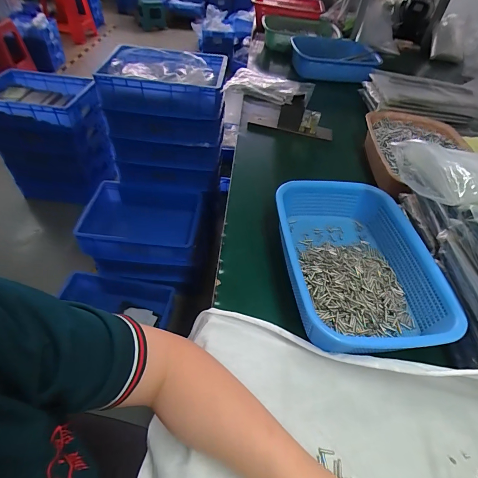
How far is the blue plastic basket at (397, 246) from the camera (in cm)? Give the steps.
Endpoints: (278, 188), (464, 334)
Actual size ≈ 35.3 cm
Size in pixels = sqrt((464 - 278)^2 + (334 - 188)^2) = 236 px
Focal length ≈ 310 px
Distance from the camera = focal length * actual size / size in pixels = 310 * 35.3 / 236 = 46.4 cm
